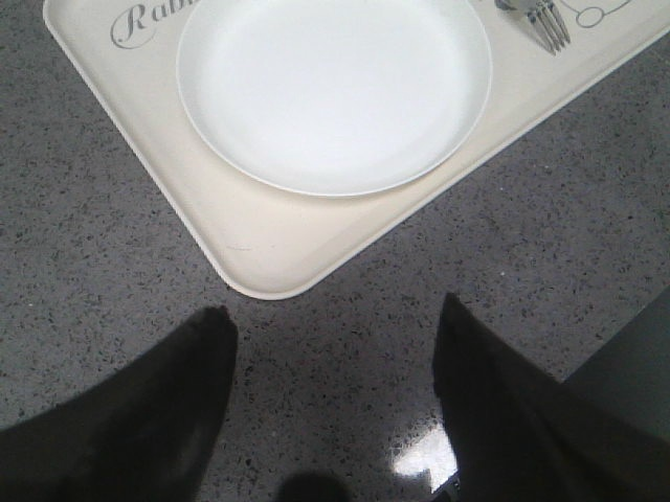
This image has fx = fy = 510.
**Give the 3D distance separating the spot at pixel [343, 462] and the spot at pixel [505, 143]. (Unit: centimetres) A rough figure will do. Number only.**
19

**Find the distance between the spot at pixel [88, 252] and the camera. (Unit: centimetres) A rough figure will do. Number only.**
28

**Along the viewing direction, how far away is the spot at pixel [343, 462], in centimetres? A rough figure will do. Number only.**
24

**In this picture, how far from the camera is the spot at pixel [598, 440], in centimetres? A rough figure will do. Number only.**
7

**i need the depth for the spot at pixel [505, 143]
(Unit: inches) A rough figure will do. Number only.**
12

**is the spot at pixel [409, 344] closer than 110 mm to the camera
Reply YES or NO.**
NO

